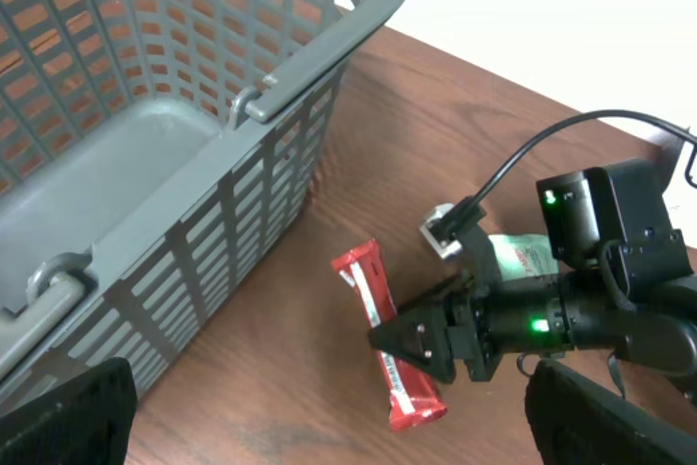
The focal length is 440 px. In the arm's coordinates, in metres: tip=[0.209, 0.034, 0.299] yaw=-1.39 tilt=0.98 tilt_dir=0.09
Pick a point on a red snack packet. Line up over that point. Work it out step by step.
Red snack packet: at (418, 408)
Spot straight below the gripper: (279, 450)
Offset right in the picture ≈ 0.117 m
Offset up in the picture ≈ 0.033 m
Picture right, in the arm's axes = (cos(yaw), sin(yaw)) = (cos(-1.39), sin(-1.39)) = (0.180, -0.984)
Picture up, in the arm's axes = (-sin(yaw), cos(yaw)) = (0.984, 0.180)
Move = offset right · picture right + offset up · picture up = 0.117 · (0.180, -0.984) + 0.033 · (0.984, 0.180) = (0.054, -0.109) m
Target = tip + move = (0.209, 0.034) + (0.054, -0.109) = (0.263, -0.075) m
Distance to move = √(0.054² + (-0.109)²) = 0.122 m
Already lined up (within 0.02 m)? 0.122 ≥ 0.02, so no
